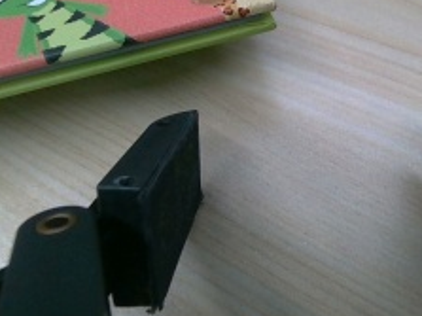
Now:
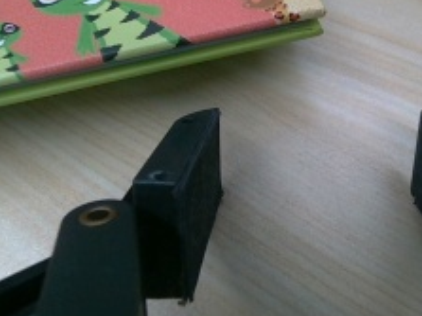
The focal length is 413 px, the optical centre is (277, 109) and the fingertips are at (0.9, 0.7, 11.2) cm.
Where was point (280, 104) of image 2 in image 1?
[238, 101]
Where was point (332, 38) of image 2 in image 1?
[291, 32]
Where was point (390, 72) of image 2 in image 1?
[350, 65]
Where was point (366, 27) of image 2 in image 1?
[326, 19]
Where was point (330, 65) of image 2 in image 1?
[288, 59]
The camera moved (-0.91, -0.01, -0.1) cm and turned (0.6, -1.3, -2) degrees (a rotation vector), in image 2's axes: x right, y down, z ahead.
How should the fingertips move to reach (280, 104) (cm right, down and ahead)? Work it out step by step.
Same point in image 1: (238, 101)
Lens distortion: small
Without the rotation = (238, 101) rotated by (-0.6, 1.3, 2) degrees = (248, 104)
Disparity in x = 248 − 280 = -32 px
Pixels from centre = 248 − 277 = -29 px
Depth = (focal length × move right − pixels from centre × move ahead) / disparity = (413 × (-0.91) − (-29) × (-0.1)) / (-32) = (-375.83 − 2.9) / (-32) = -378.73 / (-32) = 11.8 cm
Right of the camera = (x − centre x) × depth / focal length = (280 − 277) × 11.8 / 413 = 0.1 cm
Down from the camera = (y − centre y) × depth / focal length = (104 − 109) × 11.8 / 413 = -0.1 cm
From the fingertips = (right, down, depth) − fingertips = (0.1, -0.1, 11.8) − (0.9, 0.7, 11.2) = (-0.8, -0.8, 0.6) cm
Would closing now pinch that exact spot? maybe
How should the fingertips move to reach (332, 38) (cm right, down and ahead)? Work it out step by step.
Same point in image 1: (291, 32)
Lens distortion: small
Without the rotation = (291, 32) rotated by (-0.6, 1.3, 2) degrees = (303, 37)
Disparity in x = 303 − 332 = -29 px
Pixels from centre = 303 − 277 = 26 px
Depth = (focal length × move right − pixels from centre × move ahead) / disparity = (413 × (-0.91) − 26 × (-0.1)) / (-29) = (-375.83 − (-2.6)) / (-29) = -373.23 / (-29) = 12.9 cm
Right of the camera = (x − centre x) × depth / focal length = (332 − 277) × 12.9 / 413 = 1.7 cm
Down from the camera = (y − centre y) × depth / focal length = (38 − 109) × 12.9 / 413 = -2.2 cm
From the fingertips = (right, down, depth) − fingertips = (1.7, -2.2, 12.9) − (0.9, 0.7, 11.2) = (0.8, -2.9, 1.7) cm
Would closing now pinch that exact spot? no
